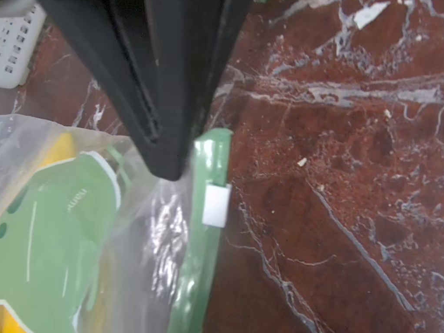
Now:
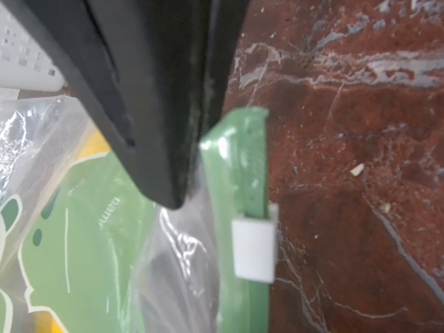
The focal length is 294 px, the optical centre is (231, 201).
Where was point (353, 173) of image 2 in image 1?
[299, 164]
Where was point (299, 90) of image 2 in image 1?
[259, 104]
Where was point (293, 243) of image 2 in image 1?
[255, 218]
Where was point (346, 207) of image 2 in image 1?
[294, 189]
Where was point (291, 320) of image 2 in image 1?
[254, 277]
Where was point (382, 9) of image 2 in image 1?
[318, 52]
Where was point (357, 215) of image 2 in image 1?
[302, 194]
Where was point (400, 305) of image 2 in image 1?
[331, 253]
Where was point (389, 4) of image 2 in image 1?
[322, 49]
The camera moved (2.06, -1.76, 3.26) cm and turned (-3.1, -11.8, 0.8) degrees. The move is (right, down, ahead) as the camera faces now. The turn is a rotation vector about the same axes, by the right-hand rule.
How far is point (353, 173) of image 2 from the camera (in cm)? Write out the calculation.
Same point in image 1: (299, 164)
Lens distortion: small
Corrected for the turn = (299, 164) rotated by (3.1, 11.8, -0.8) degrees = (367, 143)
Shift in y = 143 - 173 = -30 px
Pixels from centre = 143 - 201 = -58 px
Depth = (focal length · move down - pixels from centre · move ahead) / shift = (294 · (-1.76) - (-58) · 3.26) / (-30) = (-517.44 - (-189.08)) / (-30) = -328.36 / (-30) = 10.9 cm
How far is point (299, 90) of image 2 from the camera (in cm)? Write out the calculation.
Same point in image 1: (259, 104)
Lens distortion: small, but non-square pixels can throw off triangulation
Estimated depth ≈ 13.4 cm
